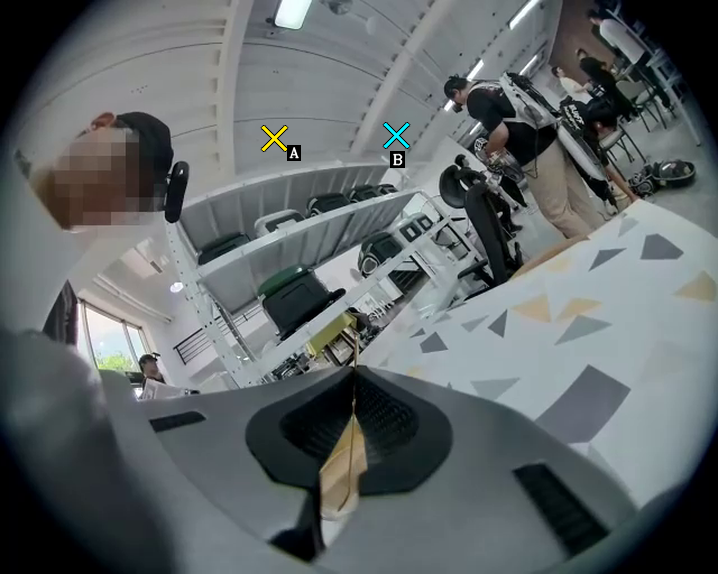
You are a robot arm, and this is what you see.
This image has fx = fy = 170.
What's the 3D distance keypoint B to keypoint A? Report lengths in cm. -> 251.6
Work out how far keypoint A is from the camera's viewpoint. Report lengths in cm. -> 146.7
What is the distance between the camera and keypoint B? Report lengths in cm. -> 274.0
